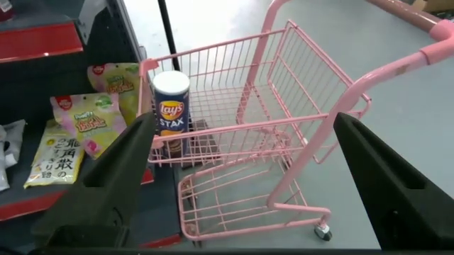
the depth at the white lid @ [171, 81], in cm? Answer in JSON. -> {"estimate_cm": 42.6}
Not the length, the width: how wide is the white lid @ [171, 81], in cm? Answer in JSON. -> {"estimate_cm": 6.7}
